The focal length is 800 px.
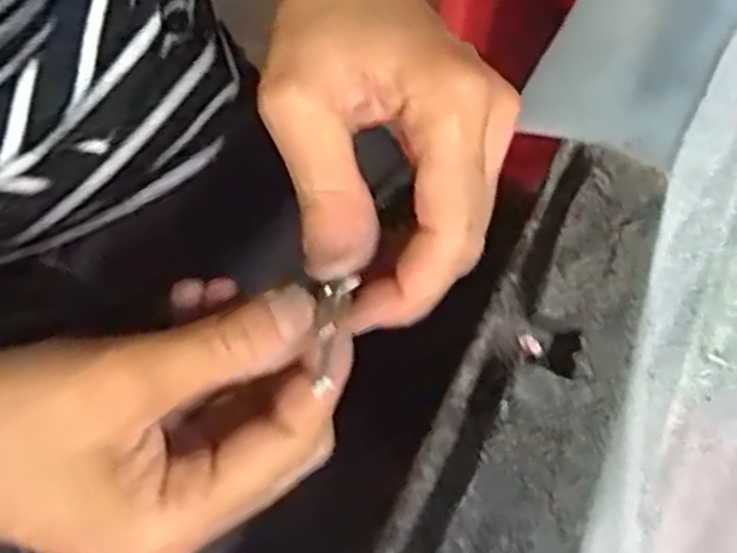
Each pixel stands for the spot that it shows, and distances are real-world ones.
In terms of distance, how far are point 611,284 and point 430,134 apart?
95 mm

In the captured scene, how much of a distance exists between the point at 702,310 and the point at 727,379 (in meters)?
0.029

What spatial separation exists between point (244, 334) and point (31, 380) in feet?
0.163

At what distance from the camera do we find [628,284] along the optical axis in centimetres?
27.7

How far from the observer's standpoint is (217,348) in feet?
0.786

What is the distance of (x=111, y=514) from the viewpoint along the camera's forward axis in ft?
0.740

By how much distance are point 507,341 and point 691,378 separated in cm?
6.9

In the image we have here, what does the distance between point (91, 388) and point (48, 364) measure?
0.037 ft

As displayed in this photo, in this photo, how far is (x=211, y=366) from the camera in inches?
9.36

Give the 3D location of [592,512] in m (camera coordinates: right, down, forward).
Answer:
(0.068, 0.071, 0.243)

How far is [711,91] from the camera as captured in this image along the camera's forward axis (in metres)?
0.328

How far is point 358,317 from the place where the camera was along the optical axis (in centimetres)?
23.7

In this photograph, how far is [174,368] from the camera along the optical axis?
234mm

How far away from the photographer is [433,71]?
22.4cm

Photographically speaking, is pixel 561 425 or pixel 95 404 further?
pixel 561 425

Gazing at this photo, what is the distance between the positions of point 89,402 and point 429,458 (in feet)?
0.328

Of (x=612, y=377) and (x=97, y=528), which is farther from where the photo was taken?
(x=612, y=377)

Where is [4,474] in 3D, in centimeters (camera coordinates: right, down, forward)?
(-8.1, 4.5, 22.3)

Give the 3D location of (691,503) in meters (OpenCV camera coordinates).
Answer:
(0.106, 0.075, 0.257)

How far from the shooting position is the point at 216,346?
9.43 inches

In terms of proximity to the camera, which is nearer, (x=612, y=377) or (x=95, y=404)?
(x=95, y=404)
